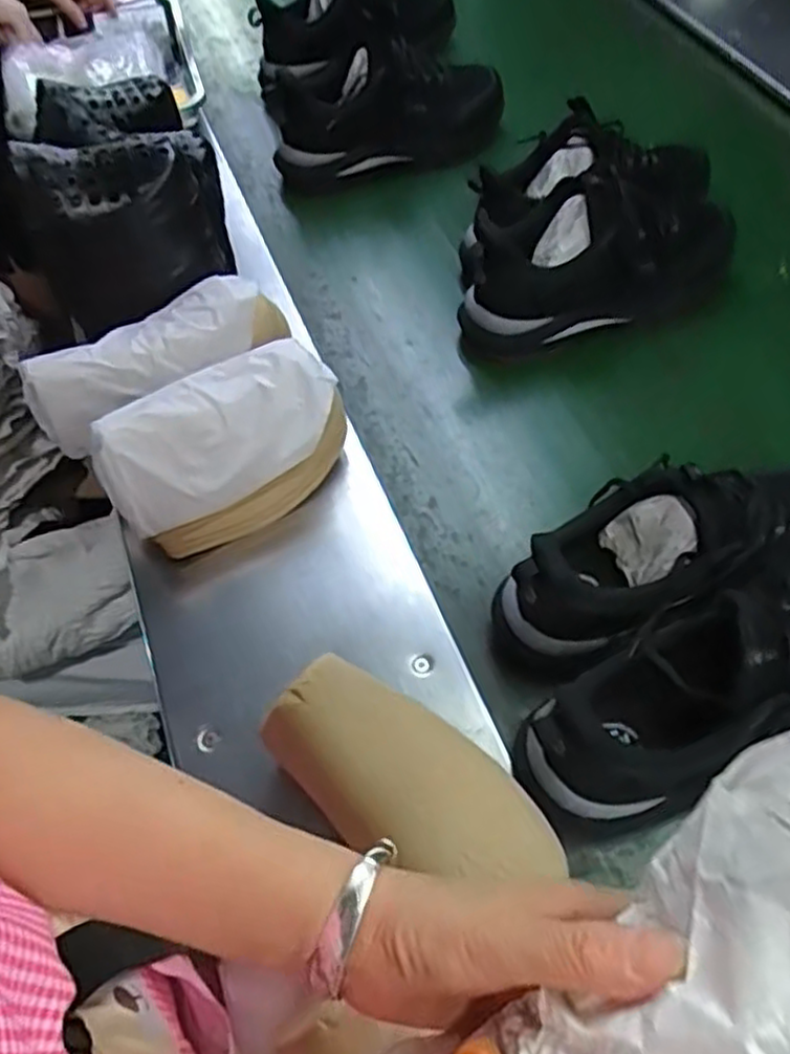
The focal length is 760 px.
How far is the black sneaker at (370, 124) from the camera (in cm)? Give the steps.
Edge pixels: (278, 127), (502, 85)
Real size across the view ~ 29.3 cm
Size in the image = sqrt((502 - 278)**2 + (127 - 85)**2) = 228 px
Depth = focal length * real size / size in the image = 760 * 29.3 / 228 = 97.7 cm
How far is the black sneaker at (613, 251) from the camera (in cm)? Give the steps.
Edge pixels: (458, 309), (734, 234)
Real size across the view ~ 30.4 cm
Size in the image = sqrt((734 - 458)**2 + (309 - 234)**2) = 286 px
Depth = focal length * real size / size in the image = 760 * 30.4 / 286 = 80.8 cm
